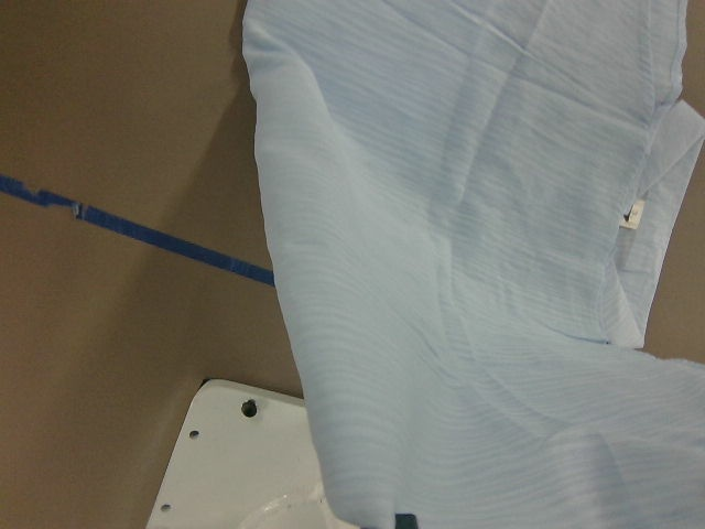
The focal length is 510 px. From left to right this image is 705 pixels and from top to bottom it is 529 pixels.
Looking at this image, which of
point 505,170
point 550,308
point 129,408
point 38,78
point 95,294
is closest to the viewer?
point 38,78

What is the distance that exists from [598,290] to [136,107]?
1.266 feet

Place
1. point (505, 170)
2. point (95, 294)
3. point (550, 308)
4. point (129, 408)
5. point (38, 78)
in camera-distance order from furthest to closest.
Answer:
point (550, 308) > point (505, 170) > point (129, 408) > point (95, 294) > point (38, 78)

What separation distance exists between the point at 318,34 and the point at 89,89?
0.149m

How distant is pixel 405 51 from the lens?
357 mm

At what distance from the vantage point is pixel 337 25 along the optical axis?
1.119 ft

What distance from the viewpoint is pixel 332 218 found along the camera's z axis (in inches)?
9.73

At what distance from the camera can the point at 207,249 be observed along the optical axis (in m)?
0.356

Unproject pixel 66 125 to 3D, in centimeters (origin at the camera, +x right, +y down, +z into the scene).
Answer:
(-17.8, -8.9, 31.8)

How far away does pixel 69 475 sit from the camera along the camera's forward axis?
36.2cm

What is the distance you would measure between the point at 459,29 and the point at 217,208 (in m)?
0.213

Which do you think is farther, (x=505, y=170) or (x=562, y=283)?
(x=562, y=283)

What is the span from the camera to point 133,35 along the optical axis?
1.038 feet

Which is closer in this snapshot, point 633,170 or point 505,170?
point 505,170

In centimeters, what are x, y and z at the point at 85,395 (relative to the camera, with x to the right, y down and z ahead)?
(-18.7, 8.9, 35.7)

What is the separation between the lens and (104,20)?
310mm

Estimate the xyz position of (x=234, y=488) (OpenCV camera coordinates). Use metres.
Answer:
(-0.088, 0.163, 0.378)

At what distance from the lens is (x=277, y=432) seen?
38.5 centimetres

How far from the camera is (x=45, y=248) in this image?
0.331 meters

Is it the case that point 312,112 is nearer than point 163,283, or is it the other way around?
point 312,112

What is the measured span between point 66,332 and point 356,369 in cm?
24.8

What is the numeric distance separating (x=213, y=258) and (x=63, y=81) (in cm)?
14.1
